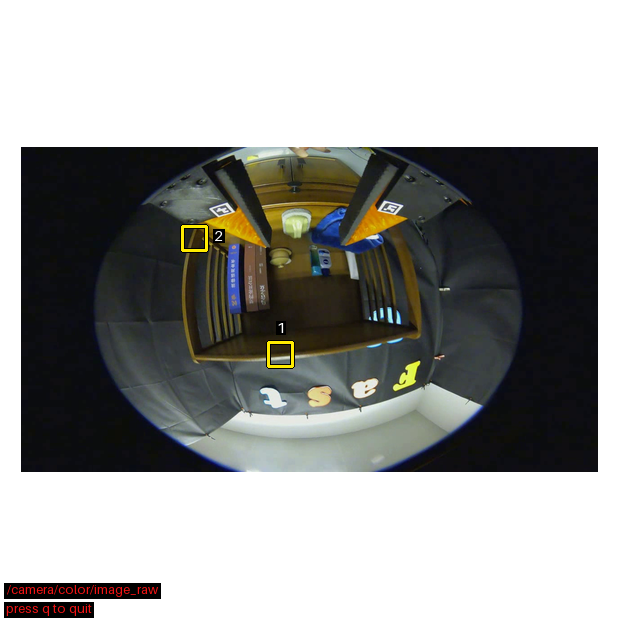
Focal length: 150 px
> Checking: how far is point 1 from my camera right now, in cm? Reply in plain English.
The distance from the camera to point 1 is 26.8 cm.
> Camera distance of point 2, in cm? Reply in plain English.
The z-distance from the camera to point 2 is 25.6 cm.
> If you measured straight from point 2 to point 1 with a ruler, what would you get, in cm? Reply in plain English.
Going straight from point 2 to point 1 covers 38.1 cm.
